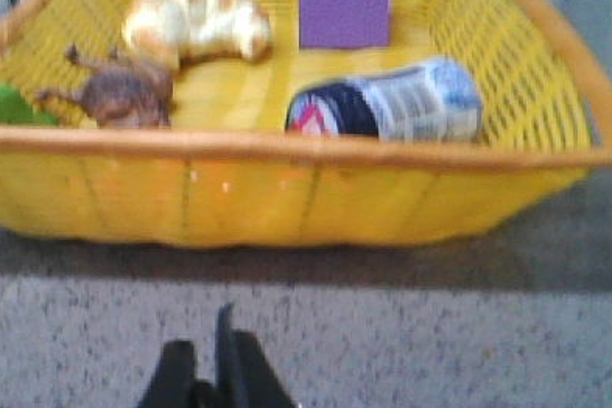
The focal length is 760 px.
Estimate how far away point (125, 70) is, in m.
0.410
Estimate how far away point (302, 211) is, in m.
0.280
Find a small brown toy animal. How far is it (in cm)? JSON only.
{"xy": [128, 91], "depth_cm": 39.4}
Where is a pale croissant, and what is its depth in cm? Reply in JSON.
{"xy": [187, 17], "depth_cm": 50.7}
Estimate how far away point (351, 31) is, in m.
0.521
